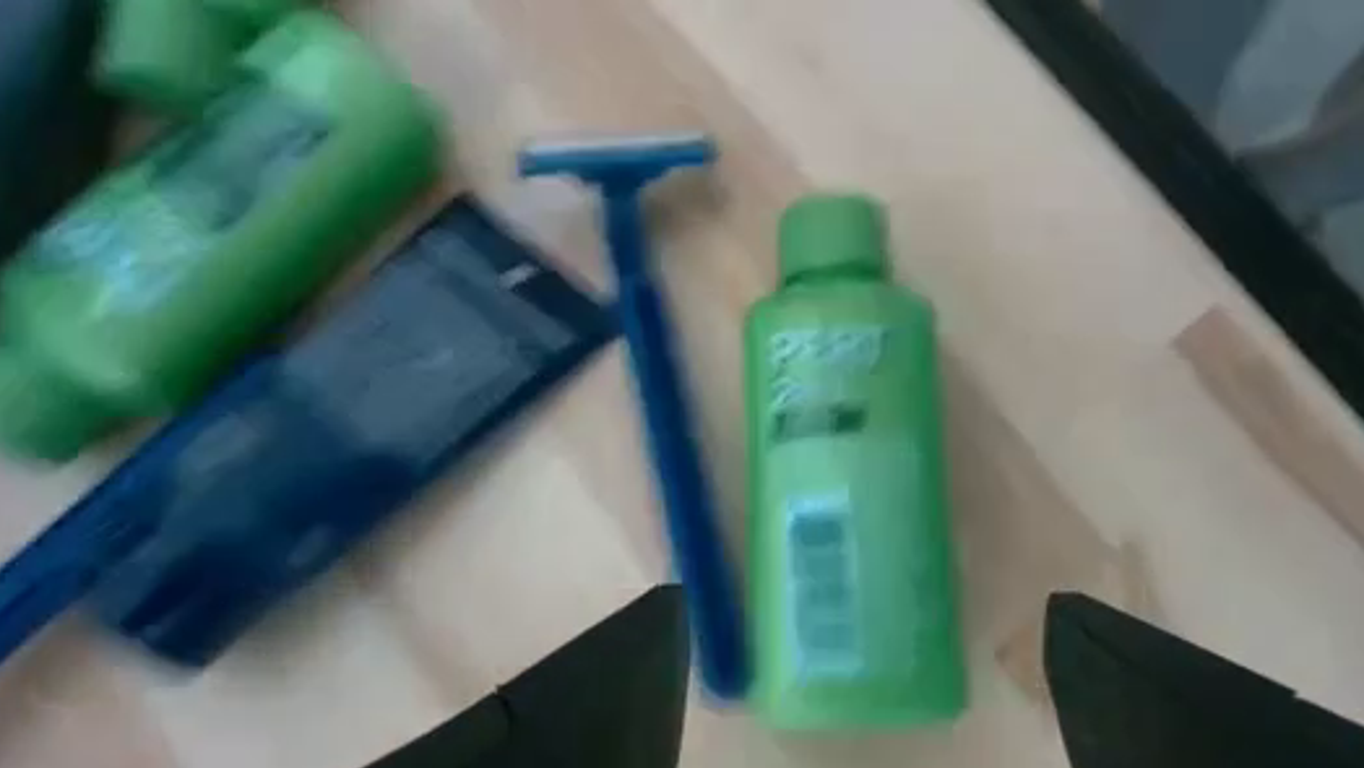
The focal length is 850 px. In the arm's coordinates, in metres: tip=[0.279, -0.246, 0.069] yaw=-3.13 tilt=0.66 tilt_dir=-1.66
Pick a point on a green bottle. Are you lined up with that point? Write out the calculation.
Green bottle: at (852, 581)
Going straight down, the gripper lands at: (844, 647)
Error right in the picture ≈ 0.001 m
Error up in the picture ≈ 0.010 m
Picture right, in the arm's axes = (cos(yaw), sin(yaw)) = (cos(-3.13), sin(-3.13)) = (-1.000, -0.012)
Picture up, in the arm's axes = (-sin(yaw), cos(yaw)) = (0.012, -1.000)
Move = error right * picture right + error up * picture up = 0.001 * (-1.000, -0.012) + 0.010 * (0.012, -1.000) = (-0.001, -0.010) m
Target = tip + move = (0.279, -0.246) + (-0.001, -0.010) = (0.278, -0.256) m
Length of the move = sqrt((-0.001)^2 + (-0.010)^2) = 0.010 m
Lined up (within 0.02 m)? 0.010 < 0.02, so yes
